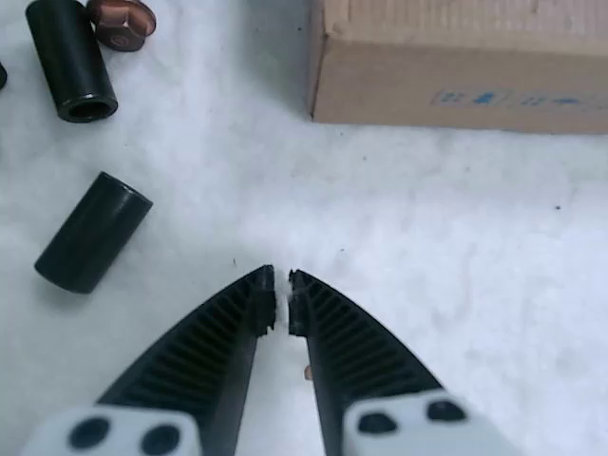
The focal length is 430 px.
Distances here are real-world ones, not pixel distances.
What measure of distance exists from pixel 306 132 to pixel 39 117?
8.8 centimetres

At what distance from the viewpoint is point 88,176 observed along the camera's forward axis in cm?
14.0

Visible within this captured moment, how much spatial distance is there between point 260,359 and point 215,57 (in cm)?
10.2

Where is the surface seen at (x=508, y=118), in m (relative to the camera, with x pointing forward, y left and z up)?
(0.140, -0.064, 0.036)

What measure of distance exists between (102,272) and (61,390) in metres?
0.040

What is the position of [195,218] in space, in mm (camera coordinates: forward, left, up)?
(141, 38, 3)

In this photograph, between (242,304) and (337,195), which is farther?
(337,195)

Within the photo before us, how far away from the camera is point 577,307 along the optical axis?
0.146 metres

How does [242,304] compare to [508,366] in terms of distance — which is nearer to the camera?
[242,304]

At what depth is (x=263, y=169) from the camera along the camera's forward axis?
143 millimetres

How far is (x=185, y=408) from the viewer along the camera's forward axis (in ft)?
0.271

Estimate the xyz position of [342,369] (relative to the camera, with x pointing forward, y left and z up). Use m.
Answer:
(0.094, -0.007, -0.031)

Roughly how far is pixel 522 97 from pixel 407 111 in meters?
0.033

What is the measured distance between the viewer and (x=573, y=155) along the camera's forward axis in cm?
15.1

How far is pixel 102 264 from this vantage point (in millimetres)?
128

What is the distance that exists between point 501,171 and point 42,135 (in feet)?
0.506

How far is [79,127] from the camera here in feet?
0.465

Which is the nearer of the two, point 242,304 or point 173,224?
point 242,304

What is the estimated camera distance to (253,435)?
135 millimetres

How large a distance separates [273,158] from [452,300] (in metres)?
0.077

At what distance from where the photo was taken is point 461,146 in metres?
0.149
